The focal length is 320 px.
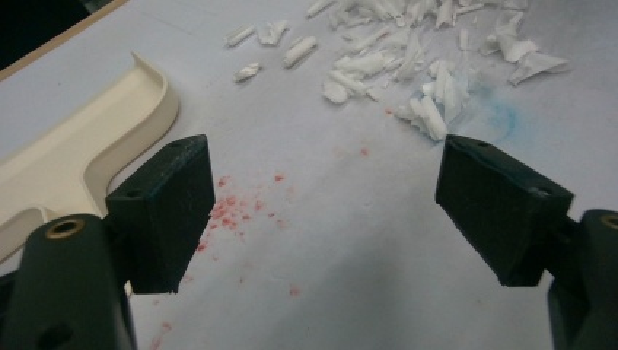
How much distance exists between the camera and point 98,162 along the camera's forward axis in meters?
0.181

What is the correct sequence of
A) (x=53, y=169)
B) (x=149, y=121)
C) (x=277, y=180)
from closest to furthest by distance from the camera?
(x=277, y=180) → (x=149, y=121) → (x=53, y=169)

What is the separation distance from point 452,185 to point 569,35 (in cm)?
14.3

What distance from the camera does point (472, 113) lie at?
157mm

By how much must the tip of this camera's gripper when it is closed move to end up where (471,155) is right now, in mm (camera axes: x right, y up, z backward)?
(41, 1, 19)

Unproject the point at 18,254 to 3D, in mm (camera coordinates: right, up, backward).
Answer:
(-165, -45, -178)

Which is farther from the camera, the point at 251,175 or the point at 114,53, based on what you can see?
the point at 114,53

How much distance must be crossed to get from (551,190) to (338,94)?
13.2 cm

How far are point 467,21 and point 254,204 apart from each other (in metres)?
0.173

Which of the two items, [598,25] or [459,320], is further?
[598,25]

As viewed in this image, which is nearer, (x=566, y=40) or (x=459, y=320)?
(x=459, y=320)

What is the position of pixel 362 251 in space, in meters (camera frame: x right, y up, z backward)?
(0.022, -0.032, -0.132)

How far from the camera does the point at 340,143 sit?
16.7cm

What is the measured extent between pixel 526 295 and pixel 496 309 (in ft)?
0.039

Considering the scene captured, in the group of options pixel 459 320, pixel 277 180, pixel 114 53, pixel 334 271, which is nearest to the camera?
pixel 459 320

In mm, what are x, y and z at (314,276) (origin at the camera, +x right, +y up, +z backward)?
(2, -42, -131)

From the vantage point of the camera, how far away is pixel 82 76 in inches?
11.19

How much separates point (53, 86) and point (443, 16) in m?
0.332

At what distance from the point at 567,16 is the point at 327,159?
0.160m

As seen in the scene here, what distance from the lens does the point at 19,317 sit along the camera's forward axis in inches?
1.96

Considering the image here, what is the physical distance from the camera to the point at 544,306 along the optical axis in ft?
0.349

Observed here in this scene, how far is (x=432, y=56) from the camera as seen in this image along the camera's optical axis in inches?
7.30

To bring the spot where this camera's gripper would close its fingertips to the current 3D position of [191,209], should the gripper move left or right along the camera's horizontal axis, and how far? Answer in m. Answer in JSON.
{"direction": "left", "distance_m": 0.039}

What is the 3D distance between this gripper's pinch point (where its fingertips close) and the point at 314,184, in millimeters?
50

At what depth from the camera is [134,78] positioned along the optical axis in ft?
0.817

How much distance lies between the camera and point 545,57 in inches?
6.40

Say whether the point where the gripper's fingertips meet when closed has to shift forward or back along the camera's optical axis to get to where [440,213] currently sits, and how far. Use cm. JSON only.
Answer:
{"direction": "forward", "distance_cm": 2.5}
